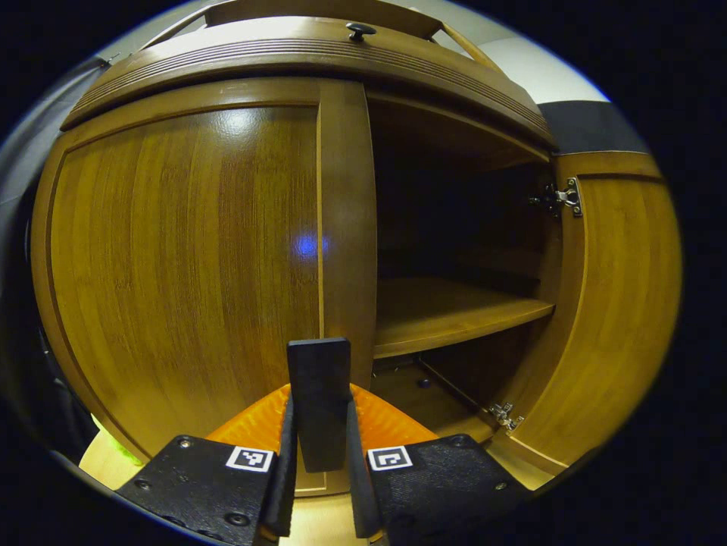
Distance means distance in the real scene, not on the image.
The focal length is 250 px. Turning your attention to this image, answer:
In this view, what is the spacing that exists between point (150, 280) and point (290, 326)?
0.106m

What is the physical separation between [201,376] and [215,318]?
0.062 meters

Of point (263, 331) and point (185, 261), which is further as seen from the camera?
point (263, 331)

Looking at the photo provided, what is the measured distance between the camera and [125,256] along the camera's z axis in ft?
0.343

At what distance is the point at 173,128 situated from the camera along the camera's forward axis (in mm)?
95

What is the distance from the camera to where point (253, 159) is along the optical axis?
0.402ft

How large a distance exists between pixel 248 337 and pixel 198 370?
5.7 cm

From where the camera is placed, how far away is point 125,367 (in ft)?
0.370

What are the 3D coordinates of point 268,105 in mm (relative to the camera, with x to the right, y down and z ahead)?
(-55, -126, 113)

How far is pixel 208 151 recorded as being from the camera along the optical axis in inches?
4.36

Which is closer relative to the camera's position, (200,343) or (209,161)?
(209,161)

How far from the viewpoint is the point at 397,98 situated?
0.140 metres

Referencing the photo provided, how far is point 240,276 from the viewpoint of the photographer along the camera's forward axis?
0.450 ft

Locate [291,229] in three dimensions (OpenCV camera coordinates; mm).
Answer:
(-43, -31, 142)

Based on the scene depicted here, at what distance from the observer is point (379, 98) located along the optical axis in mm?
134

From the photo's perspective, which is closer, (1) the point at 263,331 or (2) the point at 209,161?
(2) the point at 209,161

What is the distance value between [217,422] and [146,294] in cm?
14.5
